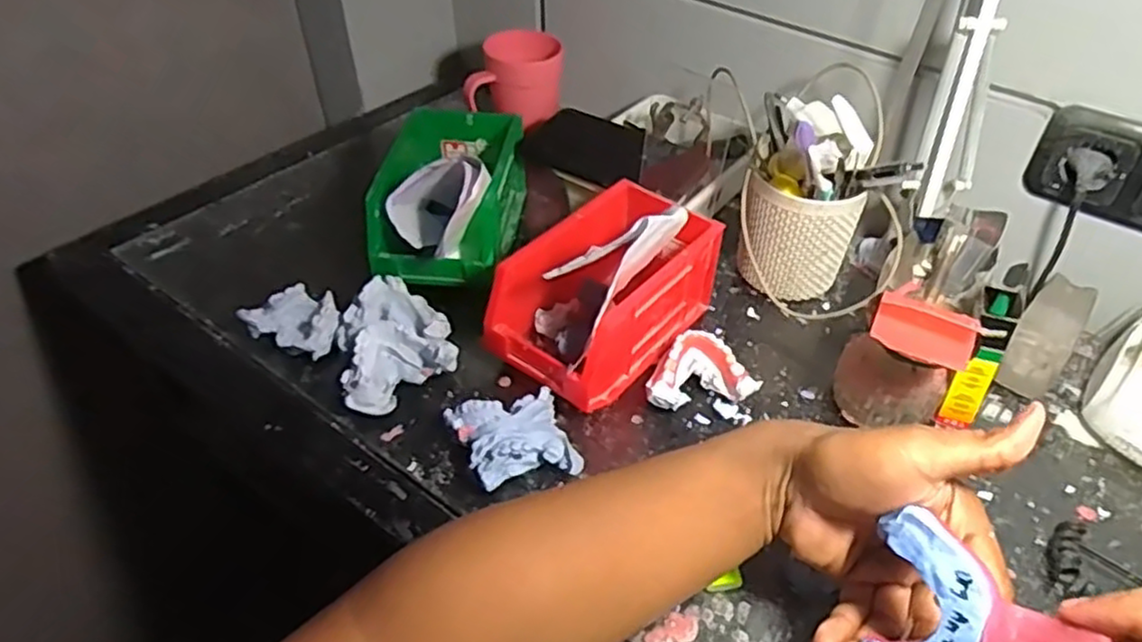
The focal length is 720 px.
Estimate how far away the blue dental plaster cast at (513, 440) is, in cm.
49.1
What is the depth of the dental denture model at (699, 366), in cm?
54.5
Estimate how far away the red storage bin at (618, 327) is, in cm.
55.3
